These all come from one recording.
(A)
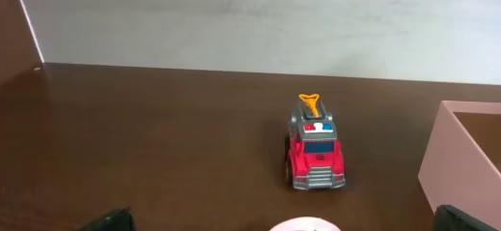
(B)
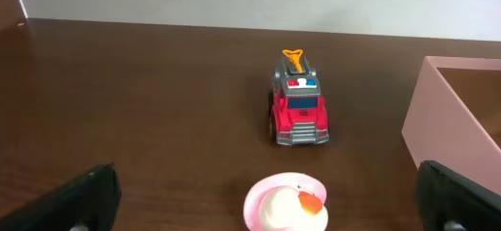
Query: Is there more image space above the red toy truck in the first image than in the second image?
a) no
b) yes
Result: b)
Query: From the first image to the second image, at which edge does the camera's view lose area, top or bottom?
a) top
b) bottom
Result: a)
